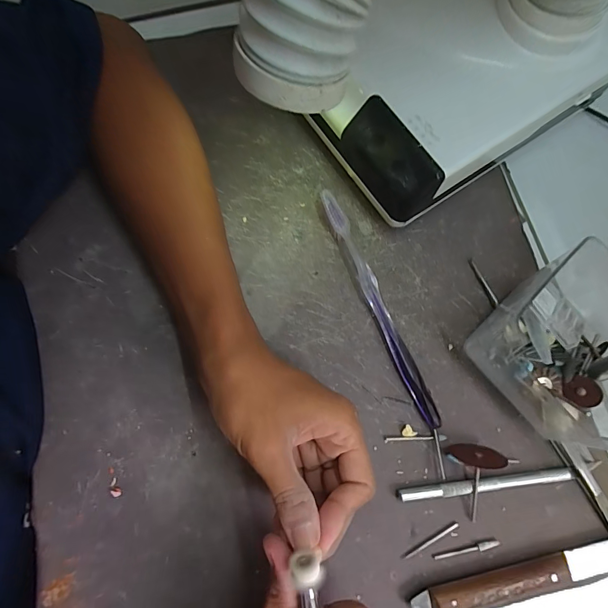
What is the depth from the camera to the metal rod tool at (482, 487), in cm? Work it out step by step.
Edges: (397, 496), (573, 474)
Real size across the line of sight ≈ 12.0 cm
Size in pixels = sqrt((573 - 397)^2 + (496 - 474)^2) = 177 px
Focal length ≈ 370 px
Distance = focal length * real size / size in pixels = 370 * 12.0 / 177 = 25.1 cm
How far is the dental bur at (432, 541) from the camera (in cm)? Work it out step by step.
Edges: (401, 558), (458, 523)
Real size across the line of sight ≈ 4.4 cm
Size in pixels = sqrt((458 - 401)^2 + (558 - 523)^2) = 67 px
Distance = focal length * real size / size in pixels = 370 * 4.4 / 67 = 24.3 cm
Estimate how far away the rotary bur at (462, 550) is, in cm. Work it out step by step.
Edges: (434, 560), (499, 541)
Real size across the line of sight ≈ 4.4 cm
Size in pixels = sqrt((499 - 434)^2 + (560 - 541)^2) = 68 px
Distance = focal length * real size / size in pixels = 370 * 4.4 / 68 = 23.9 cm
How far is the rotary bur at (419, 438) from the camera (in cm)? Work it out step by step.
Edges: (383, 439), (447, 437)
Real size across the line of sight ≈ 4.4 cm
Size in pixels = sqrt((447 - 383)^2 + (439 - 437)^2) = 64 px
Distance = focal length * real size / size in pixels = 370 * 4.4 / 64 = 25.4 cm
